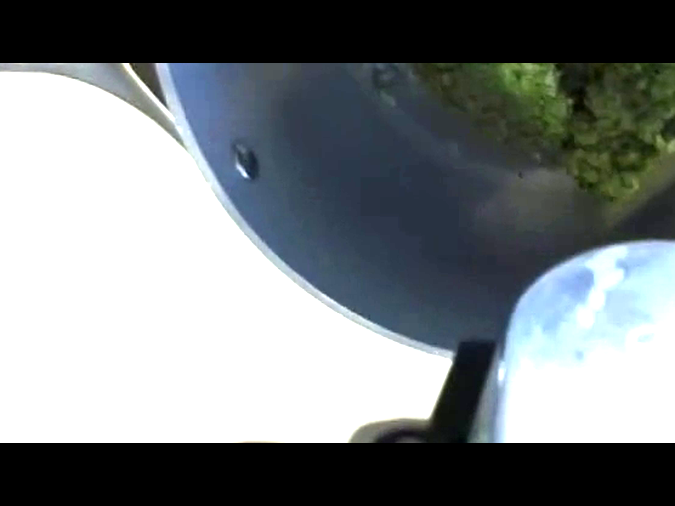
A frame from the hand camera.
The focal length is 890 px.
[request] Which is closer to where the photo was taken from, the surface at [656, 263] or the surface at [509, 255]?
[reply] surface at [656, 263]
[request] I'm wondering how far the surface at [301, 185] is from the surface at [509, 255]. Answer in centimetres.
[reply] 8.2
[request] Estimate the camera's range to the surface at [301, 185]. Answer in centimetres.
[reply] 30.4
